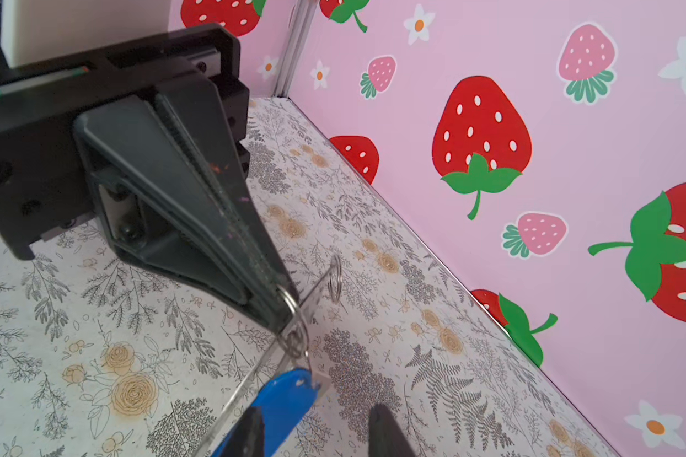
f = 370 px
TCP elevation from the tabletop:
297 millimeters
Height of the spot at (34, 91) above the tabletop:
321 millimeters
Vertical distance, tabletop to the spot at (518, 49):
326 millimeters
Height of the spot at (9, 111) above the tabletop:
319 millimeters
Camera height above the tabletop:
390 millimeters
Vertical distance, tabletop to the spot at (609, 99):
333 millimeters
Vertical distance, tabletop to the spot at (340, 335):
0 millimeters
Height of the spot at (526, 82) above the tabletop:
297 millimeters
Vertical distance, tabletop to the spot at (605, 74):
353 millimeters
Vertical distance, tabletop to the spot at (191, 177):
317 millimeters
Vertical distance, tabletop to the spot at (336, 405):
0 millimeters
